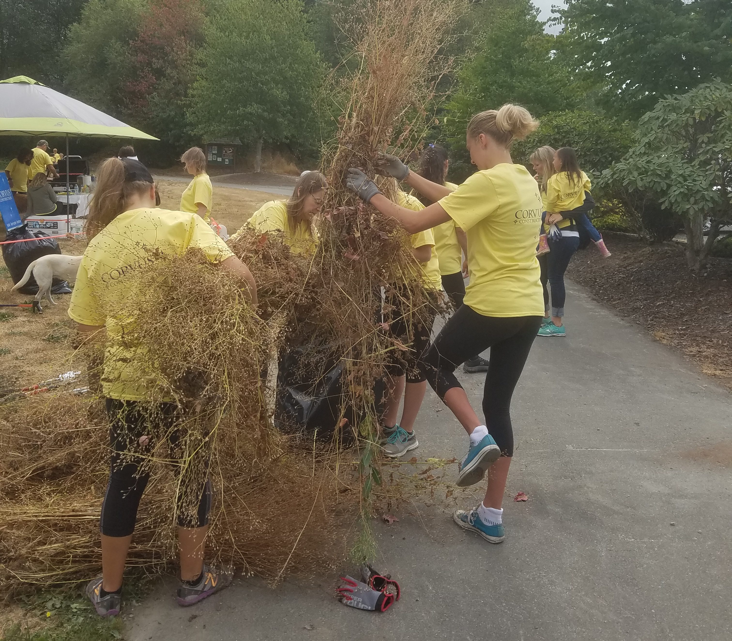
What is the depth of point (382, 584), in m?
2.736
